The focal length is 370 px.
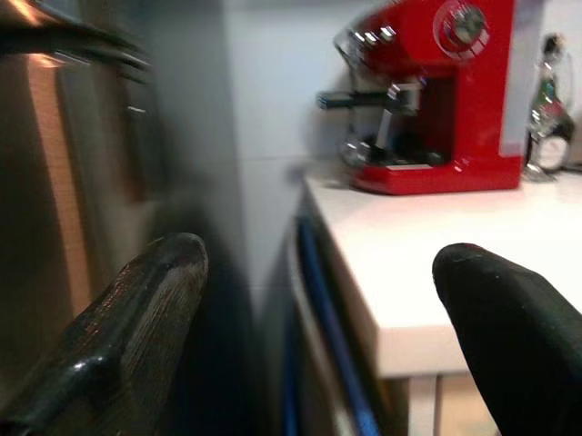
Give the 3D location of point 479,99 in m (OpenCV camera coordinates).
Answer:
(0.255, -0.163, 0.509)

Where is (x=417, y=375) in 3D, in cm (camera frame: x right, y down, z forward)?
(7.1, 9.0, 21.2)

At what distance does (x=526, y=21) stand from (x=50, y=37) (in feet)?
1.83

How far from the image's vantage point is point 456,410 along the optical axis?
22.3 centimetres

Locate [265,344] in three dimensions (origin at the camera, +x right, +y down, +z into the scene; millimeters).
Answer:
(-69, 297, 867)

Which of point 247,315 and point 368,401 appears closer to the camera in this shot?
point 368,401

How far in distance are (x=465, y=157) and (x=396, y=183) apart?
109 millimetres

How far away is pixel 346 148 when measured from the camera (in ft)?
1.85

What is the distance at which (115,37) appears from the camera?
202 mm

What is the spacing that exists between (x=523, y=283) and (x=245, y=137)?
68.5 centimetres

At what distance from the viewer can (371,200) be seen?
1.572ft

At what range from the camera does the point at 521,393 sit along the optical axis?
69mm

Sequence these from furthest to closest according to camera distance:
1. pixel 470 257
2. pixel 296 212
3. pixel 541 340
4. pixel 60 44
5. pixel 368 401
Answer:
pixel 296 212
pixel 368 401
pixel 60 44
pixel 470 257
pixel 541 340

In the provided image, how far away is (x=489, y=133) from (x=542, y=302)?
1.718 ft

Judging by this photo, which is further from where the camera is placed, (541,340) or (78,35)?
(78,35)

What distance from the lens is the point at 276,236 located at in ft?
2.57

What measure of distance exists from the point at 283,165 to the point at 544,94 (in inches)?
18.79

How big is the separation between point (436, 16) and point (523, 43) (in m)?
0.13

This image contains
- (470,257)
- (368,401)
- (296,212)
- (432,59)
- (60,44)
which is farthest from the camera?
(296,212)

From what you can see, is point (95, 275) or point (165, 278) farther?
point (95, 275)

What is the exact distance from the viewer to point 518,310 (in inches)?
2.72

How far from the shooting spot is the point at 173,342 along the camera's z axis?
0.255 ft

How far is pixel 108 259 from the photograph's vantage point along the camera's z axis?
184 millimetres
